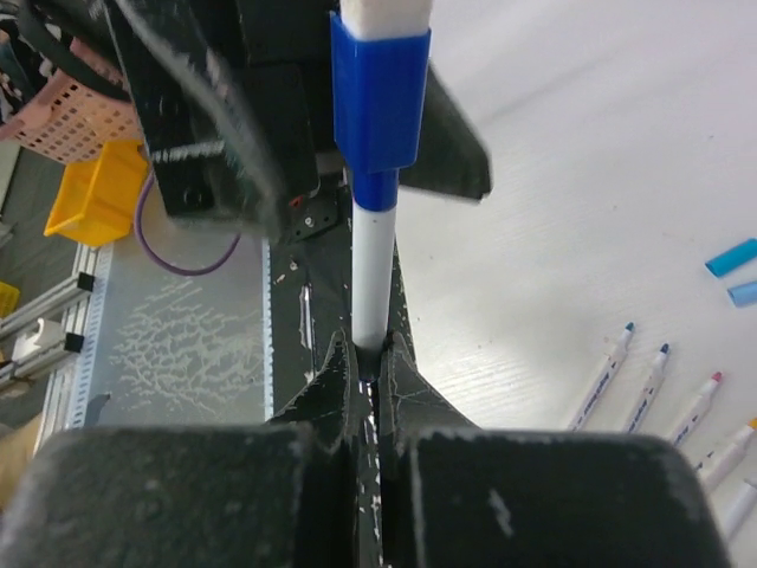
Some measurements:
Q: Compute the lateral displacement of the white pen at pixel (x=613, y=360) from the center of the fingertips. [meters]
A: Approximately 0.164 meters right.
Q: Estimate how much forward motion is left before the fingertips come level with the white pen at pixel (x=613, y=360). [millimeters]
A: Estimated 77 millimeters.
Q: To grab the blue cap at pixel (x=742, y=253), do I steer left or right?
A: right
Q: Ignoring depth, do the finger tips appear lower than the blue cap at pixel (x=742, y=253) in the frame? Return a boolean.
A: True.
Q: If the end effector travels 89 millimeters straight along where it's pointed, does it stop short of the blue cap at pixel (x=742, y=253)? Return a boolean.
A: true
